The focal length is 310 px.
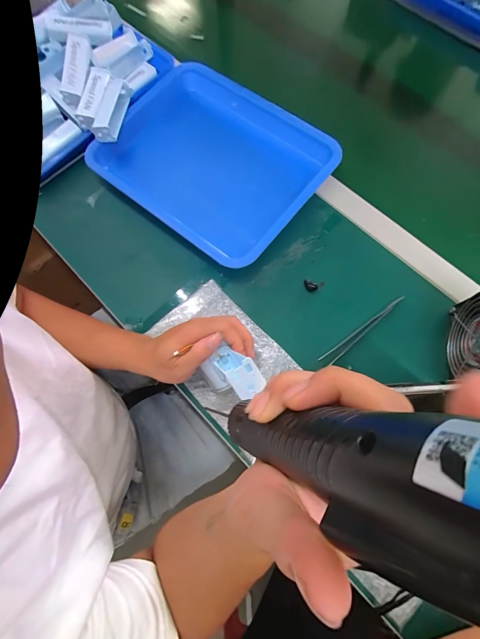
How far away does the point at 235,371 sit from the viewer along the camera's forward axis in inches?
10.21

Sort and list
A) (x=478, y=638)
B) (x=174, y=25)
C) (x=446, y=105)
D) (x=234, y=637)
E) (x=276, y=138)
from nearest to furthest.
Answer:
(x=478, y=638)
(x=276, y=138)
(x=234, y=637)
(x=446, y=105)
(x=174, y=25)

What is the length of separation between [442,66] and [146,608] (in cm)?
105.6

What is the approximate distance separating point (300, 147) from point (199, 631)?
2.000 feet

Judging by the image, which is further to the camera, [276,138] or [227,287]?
[276,138]

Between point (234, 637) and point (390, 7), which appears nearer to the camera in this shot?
point (234, 637)

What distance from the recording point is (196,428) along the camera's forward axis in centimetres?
55.1

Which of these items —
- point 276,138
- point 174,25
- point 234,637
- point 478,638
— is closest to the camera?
point 478,638

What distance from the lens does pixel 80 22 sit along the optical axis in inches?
21.07

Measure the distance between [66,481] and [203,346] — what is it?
0.557 ft

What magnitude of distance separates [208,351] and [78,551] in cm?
19.8

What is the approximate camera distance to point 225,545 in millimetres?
223

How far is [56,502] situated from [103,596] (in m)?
0.077

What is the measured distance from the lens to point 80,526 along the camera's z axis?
0.263 meters

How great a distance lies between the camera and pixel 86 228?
1.794 feet

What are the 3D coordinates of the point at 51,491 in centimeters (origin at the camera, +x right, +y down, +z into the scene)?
(-14.6, 13.3, 23.9)

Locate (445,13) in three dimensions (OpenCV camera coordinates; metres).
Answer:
(0.390, -0.583, 0.586)

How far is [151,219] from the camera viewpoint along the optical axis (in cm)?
46.8

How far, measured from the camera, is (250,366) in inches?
10.27

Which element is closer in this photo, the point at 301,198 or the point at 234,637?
the point at 301,198

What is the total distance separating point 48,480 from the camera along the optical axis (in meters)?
0.241

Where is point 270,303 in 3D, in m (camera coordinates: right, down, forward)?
(0.044, -0.024, 0.446)

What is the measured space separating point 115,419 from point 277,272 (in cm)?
30.0
